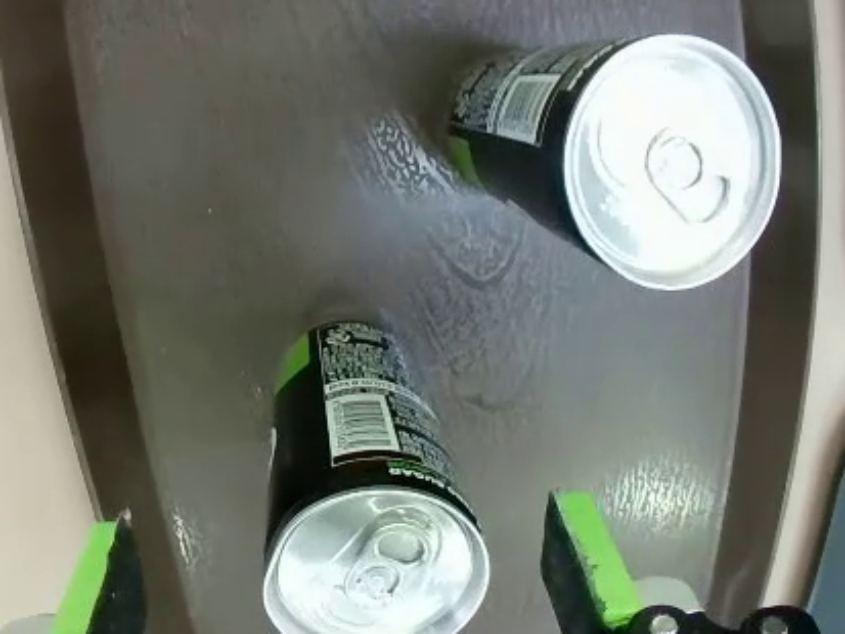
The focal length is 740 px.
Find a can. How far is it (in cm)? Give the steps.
Location: (377, 557)
Edges: (271, 492), (459, 492)
Apparent size = 459 − 271 = 188 px
Physical size ≈ 4.4 cm
Distance from the camera = focal length × physical size ÷ apparent size = 740 × 4.4 ÷ 188 = 17.3 cm
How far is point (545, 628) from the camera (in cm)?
32.2
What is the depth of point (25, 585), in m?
0.30
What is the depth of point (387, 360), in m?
0.23
